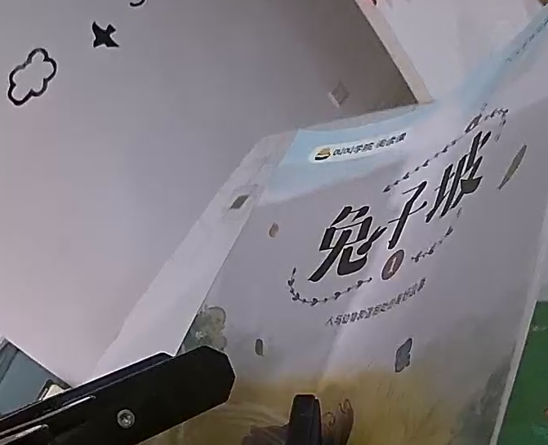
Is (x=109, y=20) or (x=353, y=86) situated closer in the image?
(x=109, y=20)

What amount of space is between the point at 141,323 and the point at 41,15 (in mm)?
1179

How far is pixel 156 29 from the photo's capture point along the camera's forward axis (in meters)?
1.550

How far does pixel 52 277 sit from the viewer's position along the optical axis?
1.353m

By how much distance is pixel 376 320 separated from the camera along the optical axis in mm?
126

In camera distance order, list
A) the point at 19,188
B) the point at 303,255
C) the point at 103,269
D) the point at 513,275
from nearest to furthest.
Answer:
1. the point at 513,275
2. the point at 303,255
3. the point at 19,188
4. the point at 103,269

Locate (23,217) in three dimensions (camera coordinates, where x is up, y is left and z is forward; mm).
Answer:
(32, 710, 1301)

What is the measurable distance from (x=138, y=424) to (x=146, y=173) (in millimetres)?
1464

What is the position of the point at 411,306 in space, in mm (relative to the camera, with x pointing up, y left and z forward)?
(-20, -32, 115)

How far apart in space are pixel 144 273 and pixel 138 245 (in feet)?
0.291

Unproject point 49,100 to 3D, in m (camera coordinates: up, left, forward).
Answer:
(0.368, 0.658, 1.340)

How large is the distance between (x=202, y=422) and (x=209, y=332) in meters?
0.038

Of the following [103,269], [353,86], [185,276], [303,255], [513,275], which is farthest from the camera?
[353,86]

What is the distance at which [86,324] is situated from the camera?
1.410 meters

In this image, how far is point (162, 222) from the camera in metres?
1.567

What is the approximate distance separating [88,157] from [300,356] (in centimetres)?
140.6

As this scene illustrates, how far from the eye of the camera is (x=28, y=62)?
4.255ft

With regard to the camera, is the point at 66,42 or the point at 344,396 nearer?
the point at 344,396

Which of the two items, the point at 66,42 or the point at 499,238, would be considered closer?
the point at 499,238

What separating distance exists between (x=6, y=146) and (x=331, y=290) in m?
1.377

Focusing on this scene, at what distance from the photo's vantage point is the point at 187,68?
1621 millimetres

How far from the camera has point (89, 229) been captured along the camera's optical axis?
1.422 m

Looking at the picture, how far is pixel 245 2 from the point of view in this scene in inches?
69.64
